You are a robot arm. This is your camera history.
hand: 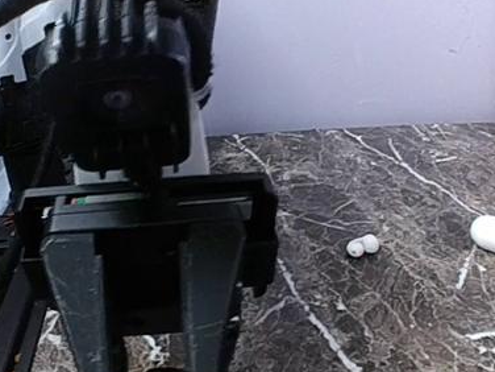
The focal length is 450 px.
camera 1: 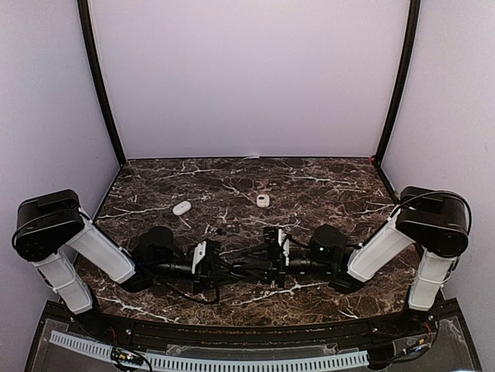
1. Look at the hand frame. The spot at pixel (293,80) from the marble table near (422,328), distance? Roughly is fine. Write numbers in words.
Eighteen inches.
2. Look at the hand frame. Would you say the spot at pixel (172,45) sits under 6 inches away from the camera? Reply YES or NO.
YES.
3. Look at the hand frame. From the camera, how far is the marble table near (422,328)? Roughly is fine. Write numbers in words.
Twelve inches.
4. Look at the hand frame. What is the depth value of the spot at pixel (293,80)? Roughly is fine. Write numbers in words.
Twenty-six inches.
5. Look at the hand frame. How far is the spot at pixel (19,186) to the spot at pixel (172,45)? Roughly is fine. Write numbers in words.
Fifteen inches.
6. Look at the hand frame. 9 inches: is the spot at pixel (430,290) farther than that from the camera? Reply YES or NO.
YES.
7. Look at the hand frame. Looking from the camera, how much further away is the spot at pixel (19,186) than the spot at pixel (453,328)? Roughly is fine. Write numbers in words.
Five inches.
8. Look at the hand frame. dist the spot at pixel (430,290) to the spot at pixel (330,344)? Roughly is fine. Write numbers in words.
Four inches.
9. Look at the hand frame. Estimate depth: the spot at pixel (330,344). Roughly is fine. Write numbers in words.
Eleven inches.
